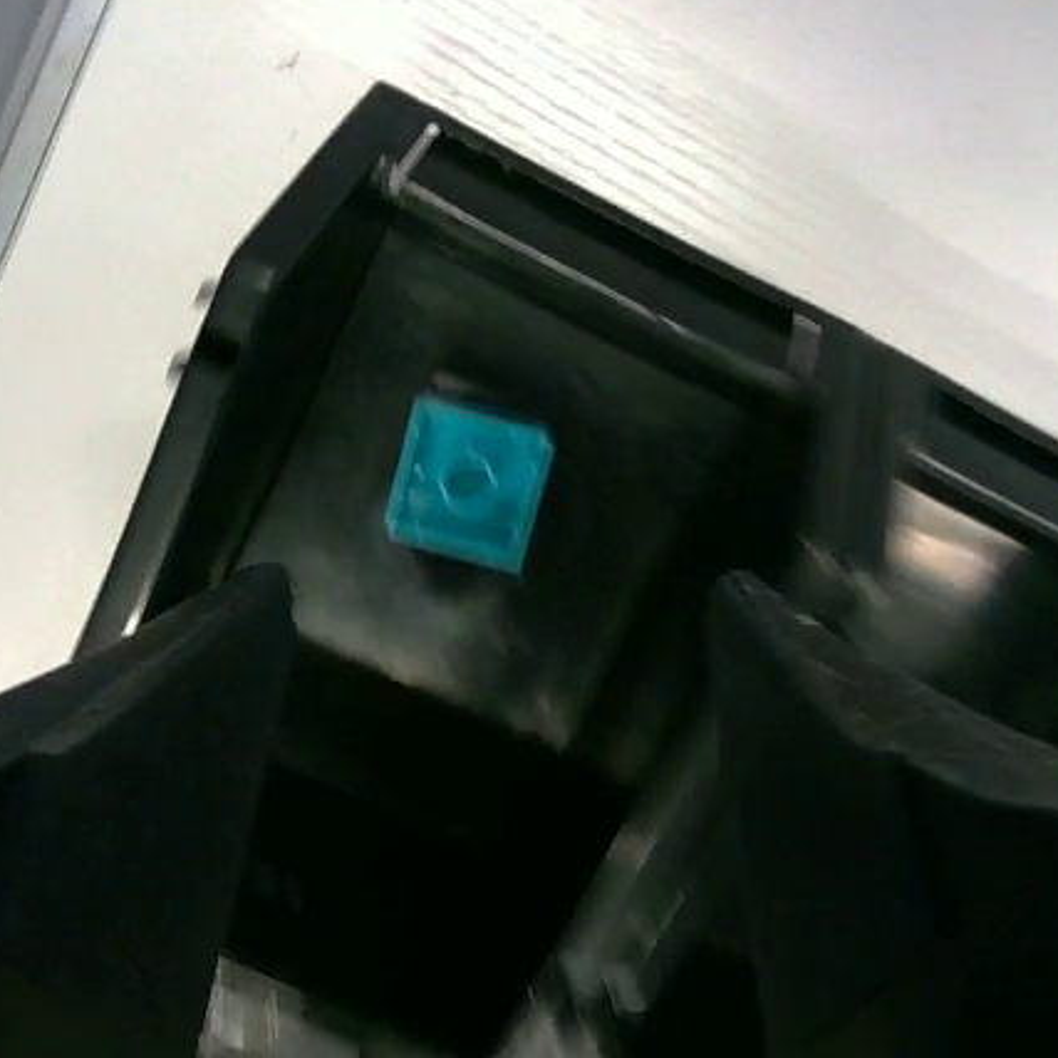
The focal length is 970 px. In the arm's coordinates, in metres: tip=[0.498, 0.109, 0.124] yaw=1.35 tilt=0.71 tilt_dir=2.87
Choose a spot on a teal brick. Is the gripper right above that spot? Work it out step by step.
Teal brick: pixel (469, 486)
Going straight down, the gripper lands at: (489, 494)
Error right in the picture: about -0.005 m
Error up in the picture: about 0.002 m
Picture right, in the arm's axes = (cos(yaw), sin(yaw)) = (cos(1.35), sin(1.35)) = (0.219, 0.976)
Picture up, in the arm's axes = (-sin(yaw), cos(yaw)) = (-0.976, 0.219)
Move = error right * picture right + error up * picture up = -0.005 * (0.219, 0.976) + 0.002 * (-0.976, 0.219) = (-0.003, -0.004) m
Goal = tip + move = (0.498, 0.109) + (-0.003, -0.004) = (0.495, 0.105) m
Length of the move = sqrt((-0.003)^2 + (-0.004)^2) = 0.005 m
Lined up (within 0.02 m)? 0.005 < 0.02, so yes
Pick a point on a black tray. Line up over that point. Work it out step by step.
Black tray: pixel (278, 291)
Going straight down, the gripper lands at: (489, 494)
Error right in the picture: about -0.036 m
Error up in the picture: about 0.045 m
Picture right, in the arm's axes = (cos(yaw), sin(yaw)) = (cos(1.35), sin(1.35)) = (0.219, 0.976)
Picture up, in the arm's axes = (-sin(yaw), cos(yaw)) = (-0.976, 0.219)
Move = error right * picture right + error up * picture up = -0.036 * (0.219, 0.976) + 0.045 * (-0.976, 0.219) = (-0.052, -0.025) m
Goal = tip + move = (0.498, 0.109) + (-0.052, -0.025) = (0.446, 0.084) m
Length of the move = sqrt((-0.052)^2 + (-0.025)^2) = 0.058 m
Lined up already (within 0.02 m)? 0.058 >= 0.02, so no
